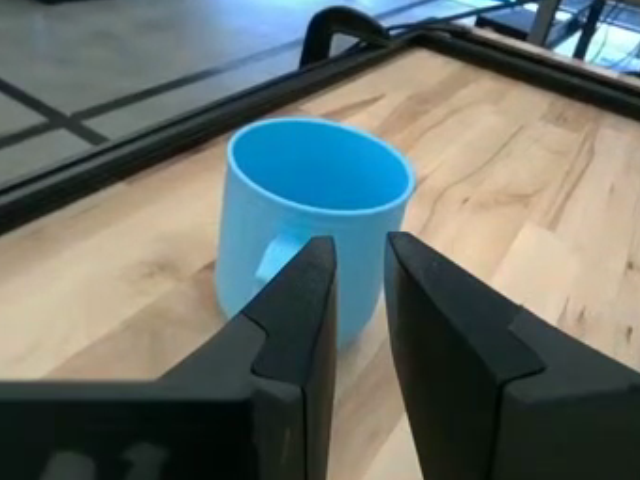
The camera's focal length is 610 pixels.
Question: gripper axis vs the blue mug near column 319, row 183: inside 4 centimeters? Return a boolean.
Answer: False

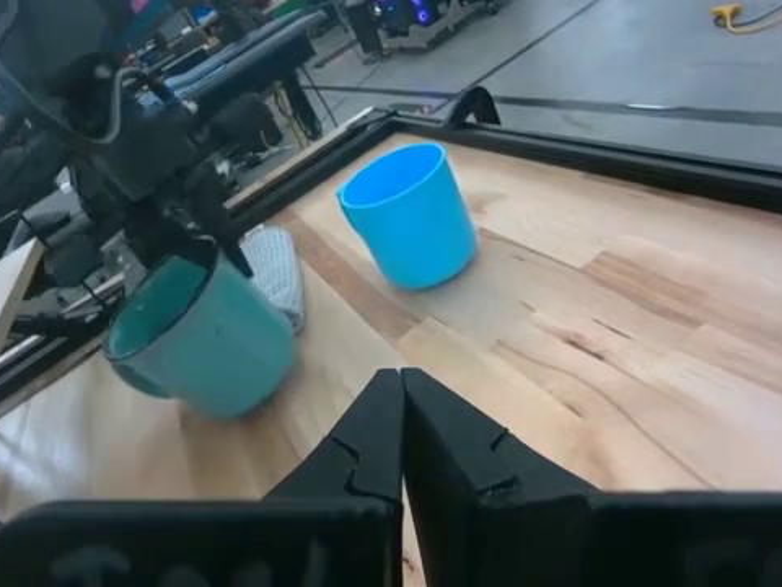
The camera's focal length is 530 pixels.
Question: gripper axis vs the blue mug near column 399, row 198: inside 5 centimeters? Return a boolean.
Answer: True

